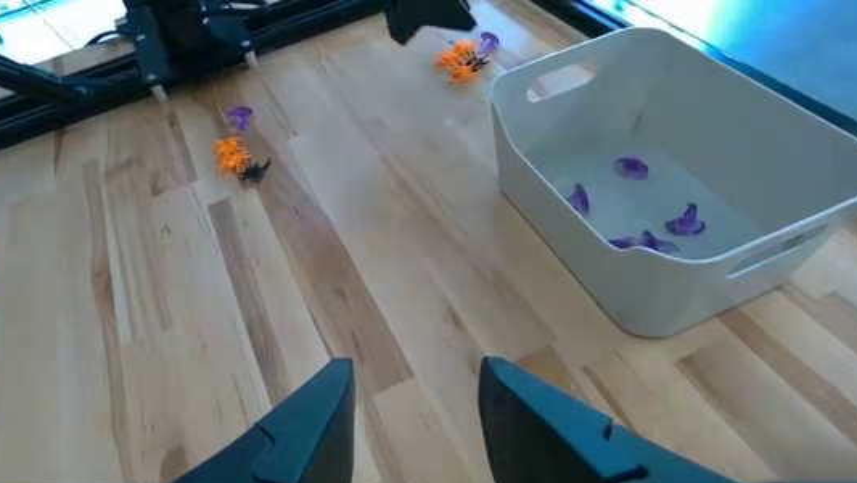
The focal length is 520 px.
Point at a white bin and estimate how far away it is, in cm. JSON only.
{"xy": [745, 158], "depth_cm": 33.5}
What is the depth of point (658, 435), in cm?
27.7
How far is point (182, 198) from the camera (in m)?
0.457
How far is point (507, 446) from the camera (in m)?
0.089
